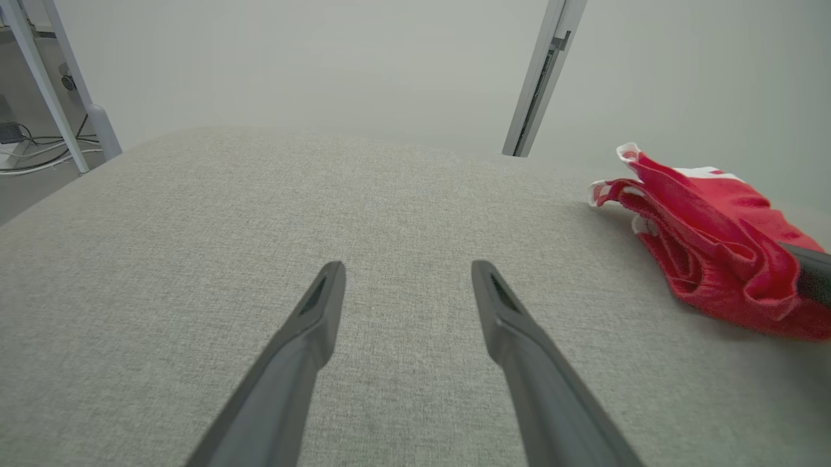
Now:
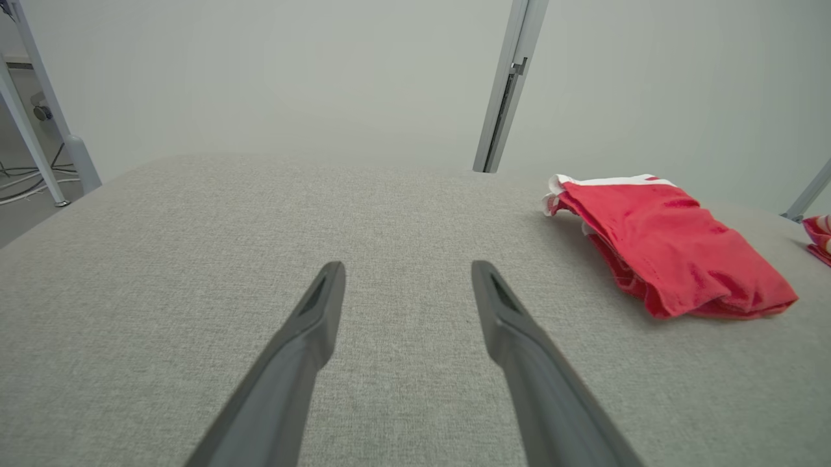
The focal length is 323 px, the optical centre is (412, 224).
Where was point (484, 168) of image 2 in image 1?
[514, 152]
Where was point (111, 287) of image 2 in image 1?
[112, 270]
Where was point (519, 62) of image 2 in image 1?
[561, 36]
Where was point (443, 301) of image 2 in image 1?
[475, 304]
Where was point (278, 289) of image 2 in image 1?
[290, 281]
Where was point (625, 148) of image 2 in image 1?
[670, 136]
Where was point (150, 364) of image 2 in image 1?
[146, 362]
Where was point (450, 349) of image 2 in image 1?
[482, 363]
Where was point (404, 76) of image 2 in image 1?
[433, 49]
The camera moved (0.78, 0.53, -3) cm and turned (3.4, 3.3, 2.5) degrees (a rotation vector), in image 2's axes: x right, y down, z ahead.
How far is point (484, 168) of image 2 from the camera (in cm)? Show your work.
Same point in image 1: (514, 152)
Lens distortion: small
Without the rotation = (514, 152) rotated by (-3.4, -3.3, -2.5) degrees = (490, 169)
Parallax in x = 490 − 484 = 6 px, too small to triangulate
Depth by eye ≈ 85.0 cm
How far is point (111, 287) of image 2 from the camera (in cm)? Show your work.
Same point in image 1: (112, 270)
Lens distortion: too large to triangulate
Depth by eye ≈ 21.0 cm
